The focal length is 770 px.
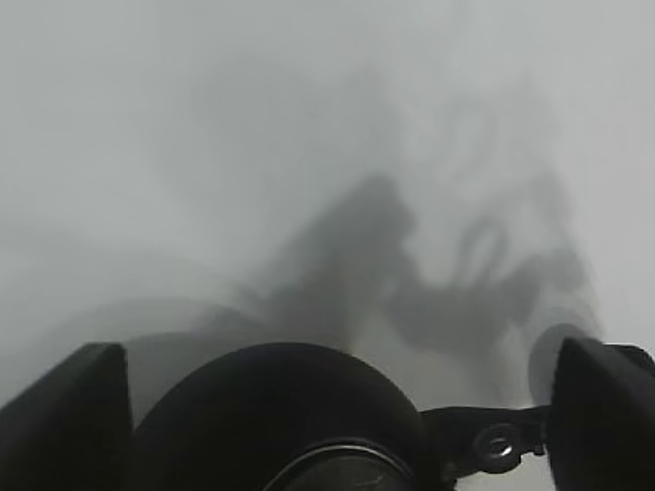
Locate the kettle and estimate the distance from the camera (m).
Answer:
(295, 480), 0.260 m

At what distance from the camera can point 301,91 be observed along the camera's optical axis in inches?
14.70

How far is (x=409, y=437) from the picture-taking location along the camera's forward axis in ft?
0.972

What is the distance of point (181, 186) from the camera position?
34.3 centimetres

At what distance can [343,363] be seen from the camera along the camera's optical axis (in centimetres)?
30.7

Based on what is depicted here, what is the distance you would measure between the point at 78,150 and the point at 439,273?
0.623ft

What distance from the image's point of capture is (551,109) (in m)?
0.448

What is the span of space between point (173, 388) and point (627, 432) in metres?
0.234

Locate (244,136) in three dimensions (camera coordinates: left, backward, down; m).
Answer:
(0.039, -0.358, -0.051)

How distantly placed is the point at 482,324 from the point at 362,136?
121 millimetres

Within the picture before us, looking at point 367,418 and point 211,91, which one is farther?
point 211,91

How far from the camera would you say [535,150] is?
44.0 centimetres

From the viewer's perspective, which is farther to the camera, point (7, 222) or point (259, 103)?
point (259, 103)

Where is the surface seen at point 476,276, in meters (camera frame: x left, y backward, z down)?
(-0.080, -0.415, 0.017)

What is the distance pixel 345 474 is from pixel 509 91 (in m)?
0.254

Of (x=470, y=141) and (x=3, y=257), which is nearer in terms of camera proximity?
(x=3, y=257)

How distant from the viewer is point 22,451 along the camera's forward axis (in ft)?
0.285

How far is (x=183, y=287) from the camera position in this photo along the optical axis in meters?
0.342
